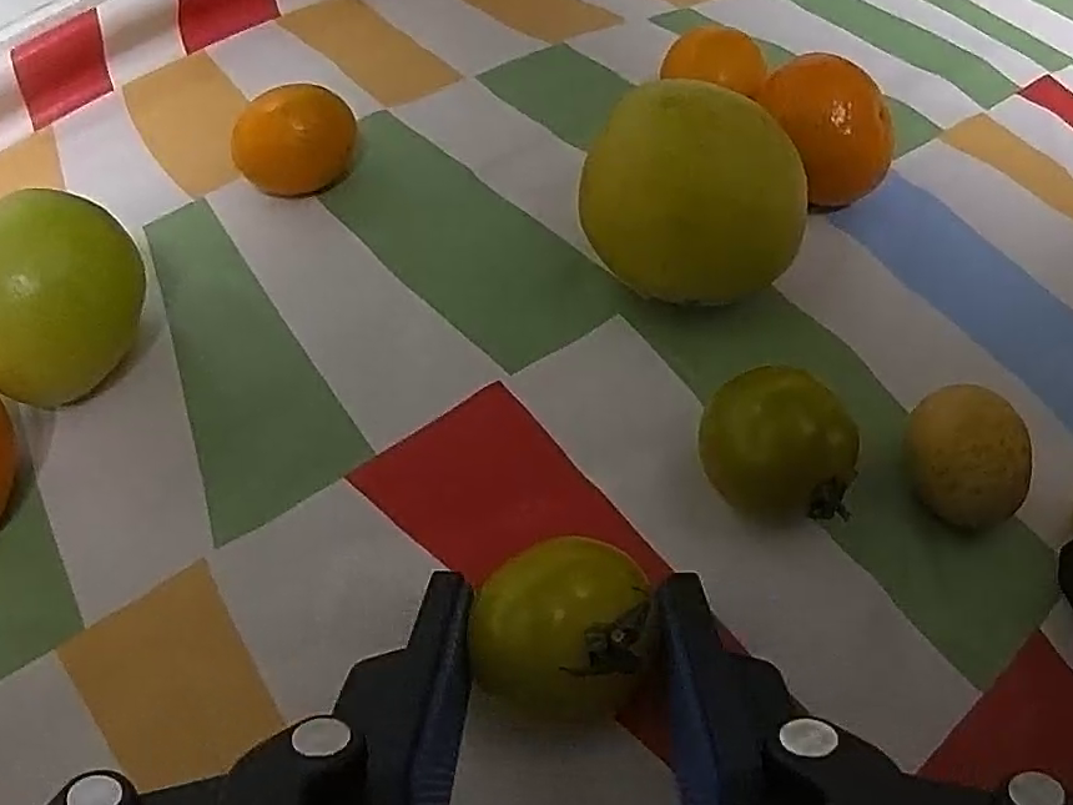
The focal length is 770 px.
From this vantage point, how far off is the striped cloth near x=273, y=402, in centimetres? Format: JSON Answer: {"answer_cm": 15.8}
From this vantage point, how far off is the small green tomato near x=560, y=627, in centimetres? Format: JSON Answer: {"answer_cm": 10.2}
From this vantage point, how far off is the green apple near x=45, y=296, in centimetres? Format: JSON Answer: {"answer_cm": 13.4}
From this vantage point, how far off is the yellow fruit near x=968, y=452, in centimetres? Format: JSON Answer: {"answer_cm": 12.4}
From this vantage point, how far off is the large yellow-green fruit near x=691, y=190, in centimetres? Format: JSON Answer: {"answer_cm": 14.3}
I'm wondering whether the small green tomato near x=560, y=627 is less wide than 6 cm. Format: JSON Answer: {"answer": true}
